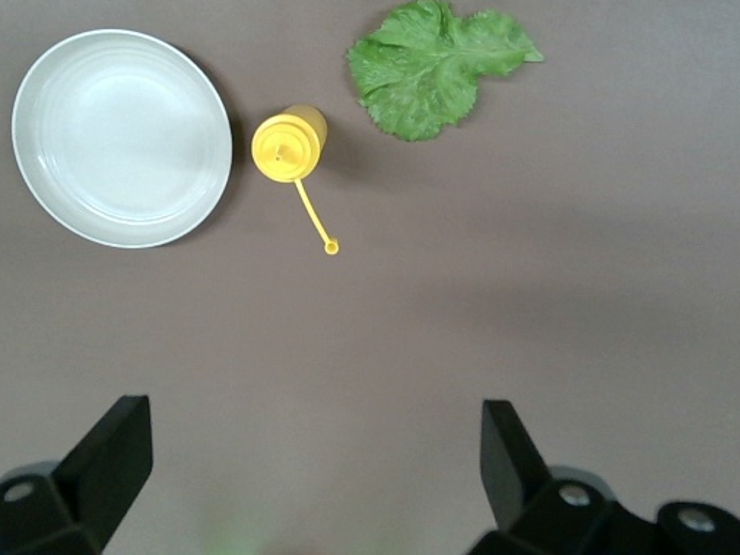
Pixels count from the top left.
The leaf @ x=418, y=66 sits 50.7 cm from the camera.
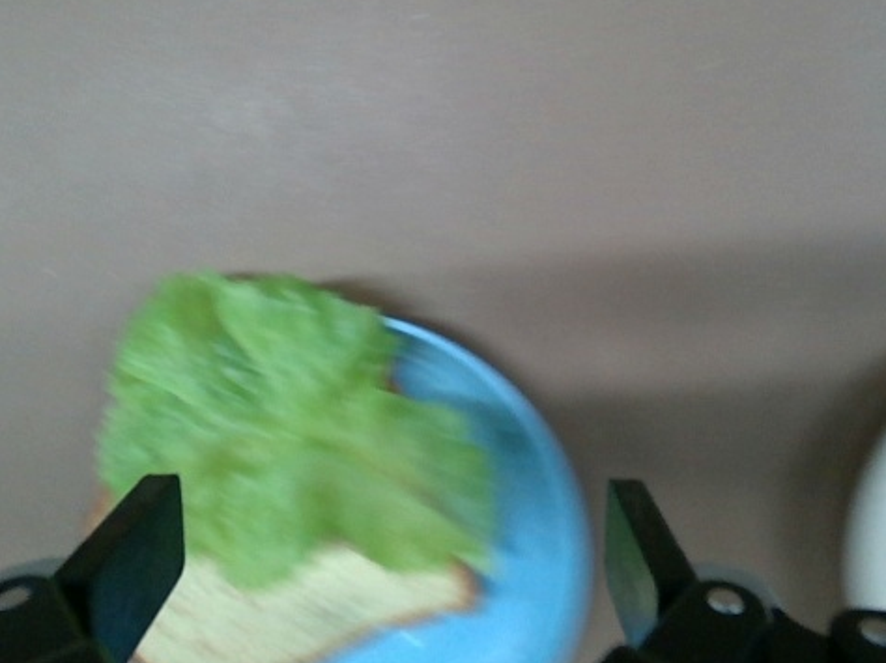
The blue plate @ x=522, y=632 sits 29.6 cm from the camera.
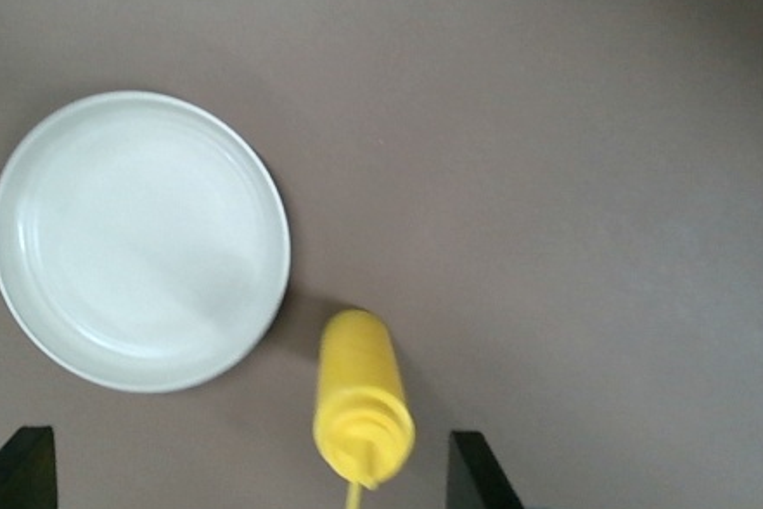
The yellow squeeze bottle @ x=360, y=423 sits 31.4 cm from the camera.
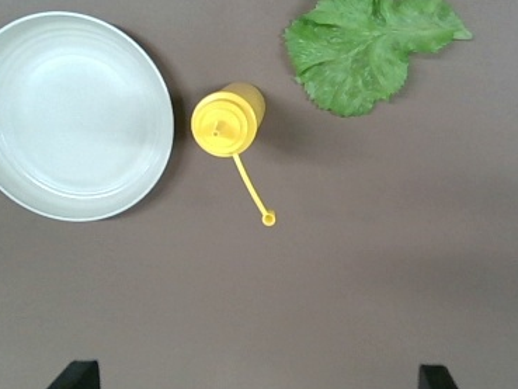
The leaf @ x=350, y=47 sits 50.8 cm from the camera.
